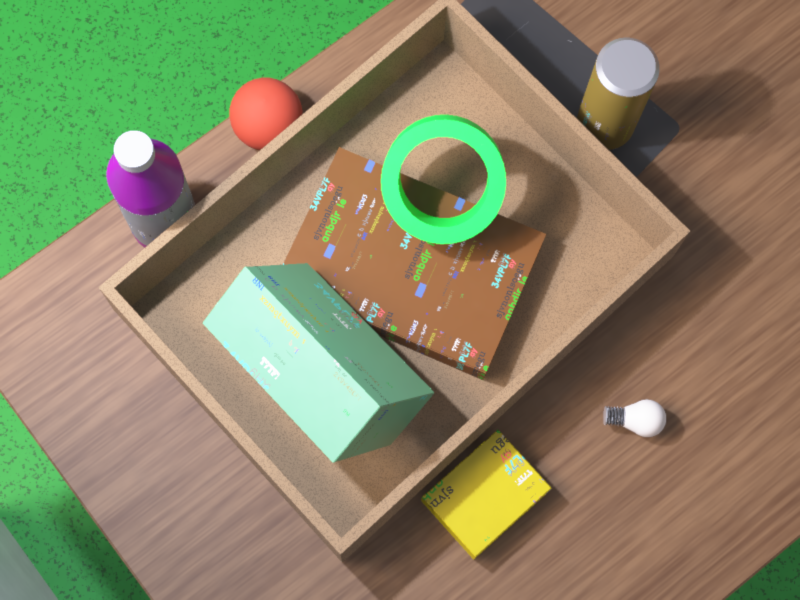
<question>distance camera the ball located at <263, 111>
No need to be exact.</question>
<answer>1.3 metres</answer>
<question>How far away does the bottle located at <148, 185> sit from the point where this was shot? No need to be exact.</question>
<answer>1.2 metres</answer>
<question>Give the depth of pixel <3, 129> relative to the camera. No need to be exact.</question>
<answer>2.1 metres</answer>
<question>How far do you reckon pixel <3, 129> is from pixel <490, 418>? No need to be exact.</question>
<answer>1.1 metres</answer>
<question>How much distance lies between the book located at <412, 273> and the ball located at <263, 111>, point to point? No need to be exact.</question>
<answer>0.2 metres</answer>
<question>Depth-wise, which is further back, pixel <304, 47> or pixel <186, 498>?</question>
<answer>pixel <304, 47></answer>
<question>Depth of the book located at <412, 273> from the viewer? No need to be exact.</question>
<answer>1.3 metres</answer>
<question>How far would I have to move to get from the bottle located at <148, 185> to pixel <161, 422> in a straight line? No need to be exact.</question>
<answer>0.2 metres</answer>
